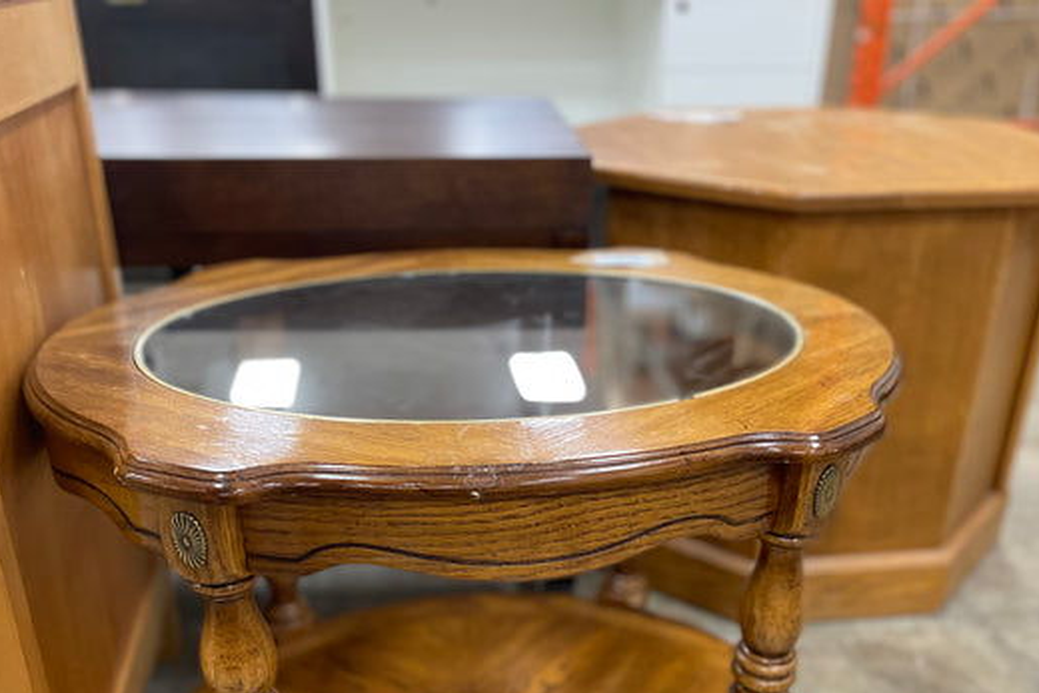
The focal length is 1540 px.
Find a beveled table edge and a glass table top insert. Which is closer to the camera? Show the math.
Beveled table edge: at (450, 454), depth ~ 100.9 cm
Glass table top insert: at (470, 348), depth ~ 126.4 cm
Compare the depths: 100.9 < 126.4
Closer to the camera: beveled table edge
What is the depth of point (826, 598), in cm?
170.6
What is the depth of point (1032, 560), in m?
1.868
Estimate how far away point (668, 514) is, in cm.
105.4
